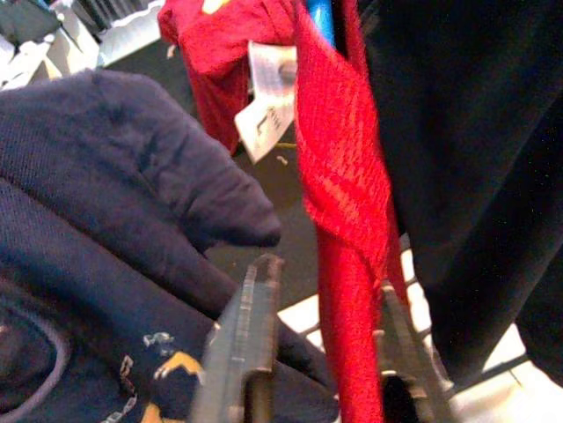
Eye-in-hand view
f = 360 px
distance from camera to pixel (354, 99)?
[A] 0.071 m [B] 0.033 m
[A]
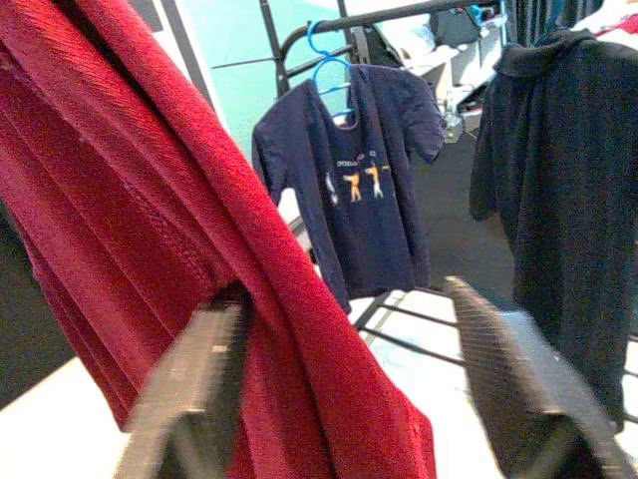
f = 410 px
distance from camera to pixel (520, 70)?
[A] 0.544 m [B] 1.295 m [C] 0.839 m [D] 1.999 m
[A]
